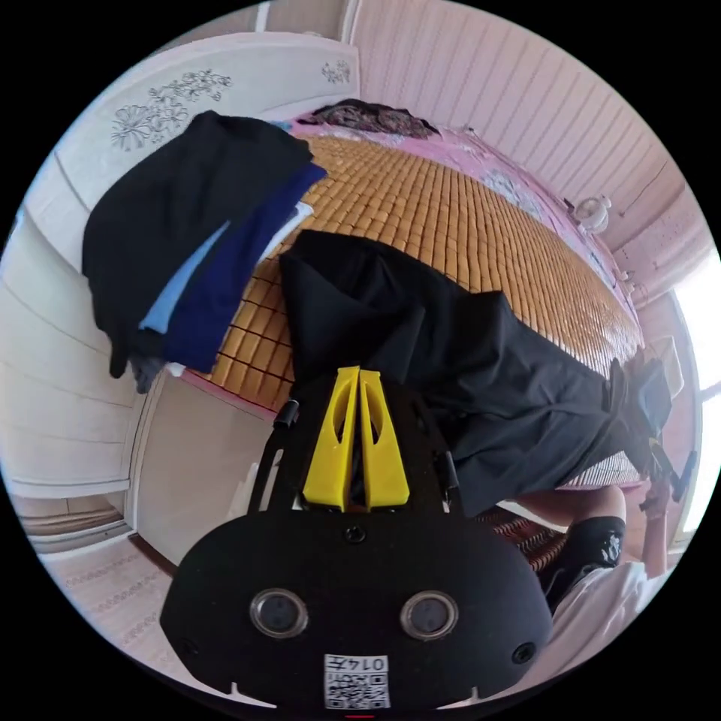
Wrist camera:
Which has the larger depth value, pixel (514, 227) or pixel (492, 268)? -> pixel (514, 227)
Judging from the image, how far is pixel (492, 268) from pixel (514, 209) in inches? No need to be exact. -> about 20 inches
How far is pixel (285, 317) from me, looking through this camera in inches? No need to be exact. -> about 12 inches
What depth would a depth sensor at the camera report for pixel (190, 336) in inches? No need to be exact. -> about 8 inches
